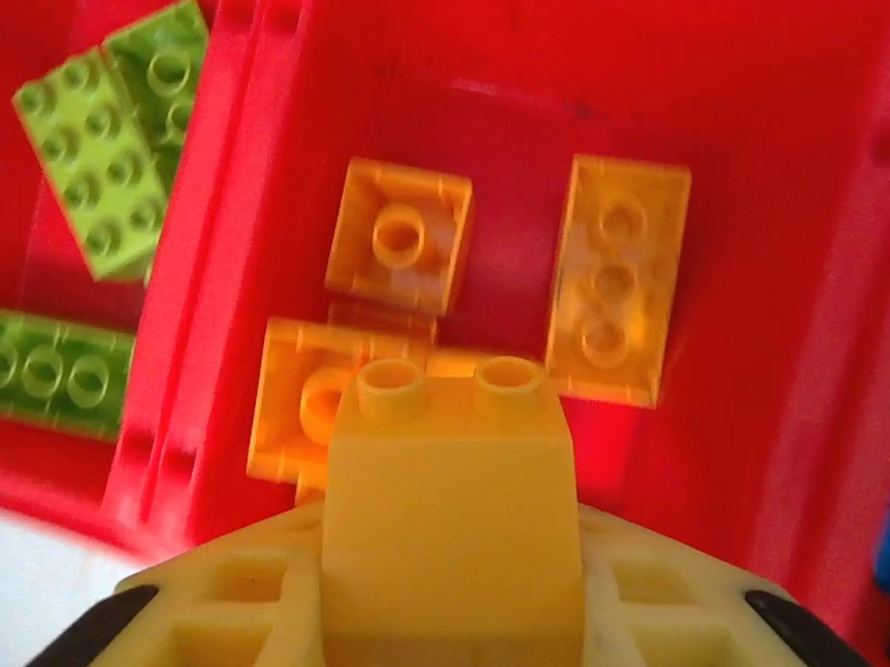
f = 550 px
Operator: With respect to the picture, does the yellow brick at x=449, y=542 head down or up to reach the orange-yellow lego at x=310, y=360?
Robot: up
Operator: The direction from the yellow brick at x=449, y=542 to the lime brick at x=63, y=371 in the image: down or up?
Robot: up
Operator: To end up at the orange-yellow lego at x=310, y=360, does the yellow brick at x=449, y=542 have to move farther from the camera or closer to it?
Robot: farther
